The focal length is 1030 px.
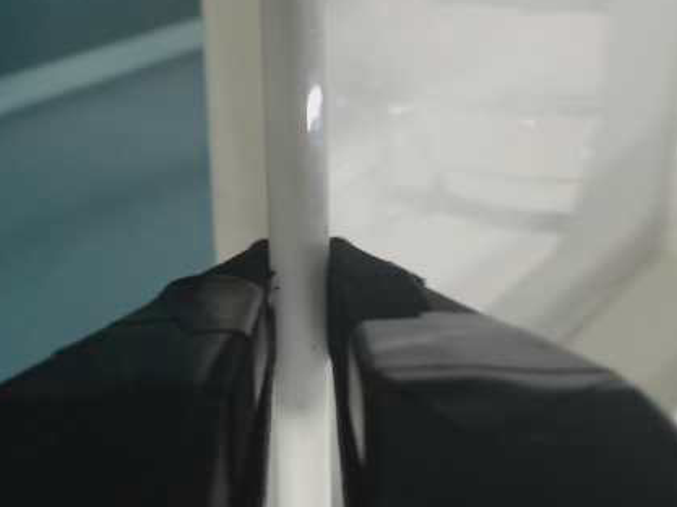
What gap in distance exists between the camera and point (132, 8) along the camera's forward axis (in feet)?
1.278

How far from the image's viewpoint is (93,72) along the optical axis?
1.262 ft

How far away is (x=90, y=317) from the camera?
16.81 inches

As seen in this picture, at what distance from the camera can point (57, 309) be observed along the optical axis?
1.346ft

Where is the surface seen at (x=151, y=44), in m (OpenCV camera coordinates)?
(-0.074, -0.083, 0.406)

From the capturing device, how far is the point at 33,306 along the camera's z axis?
39.8 cm

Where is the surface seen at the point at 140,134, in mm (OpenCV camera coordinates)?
(-81, -49, 418)

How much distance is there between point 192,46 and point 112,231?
0.275 feet

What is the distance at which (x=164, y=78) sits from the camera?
1.375ft

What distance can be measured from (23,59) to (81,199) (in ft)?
0.221

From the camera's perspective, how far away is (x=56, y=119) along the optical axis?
377 millimetres

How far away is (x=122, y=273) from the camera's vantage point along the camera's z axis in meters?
0.436

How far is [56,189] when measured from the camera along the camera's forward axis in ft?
1.276

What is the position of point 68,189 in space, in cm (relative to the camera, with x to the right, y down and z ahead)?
(-10.4, -2.5, 39.5)
